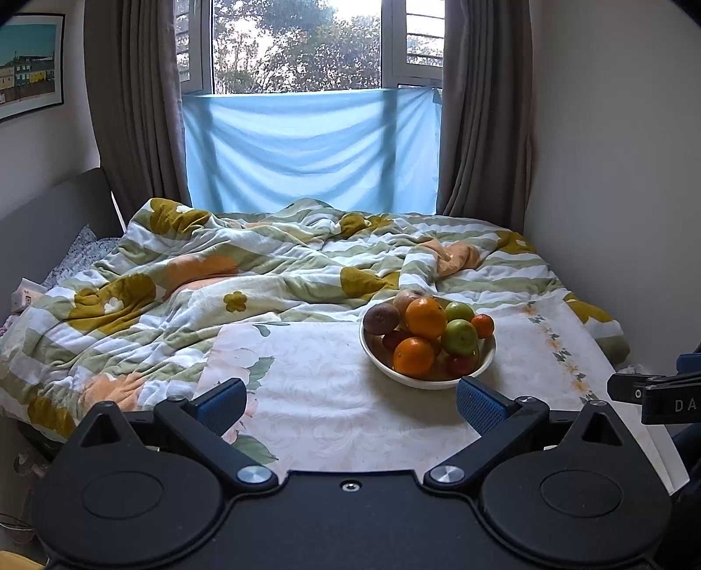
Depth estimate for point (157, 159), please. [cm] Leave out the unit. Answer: 124.1
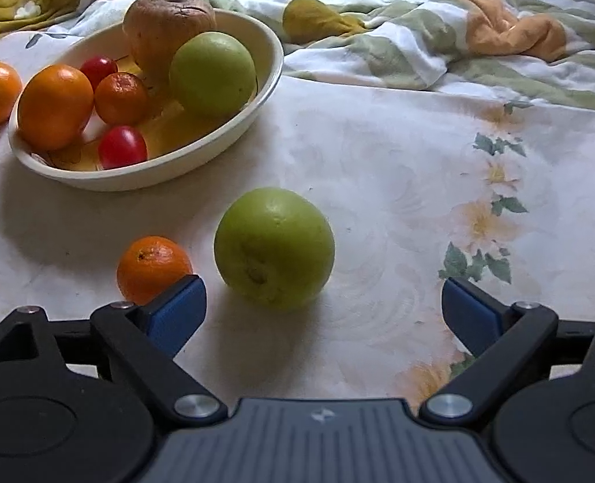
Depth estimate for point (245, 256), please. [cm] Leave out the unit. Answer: 17.1
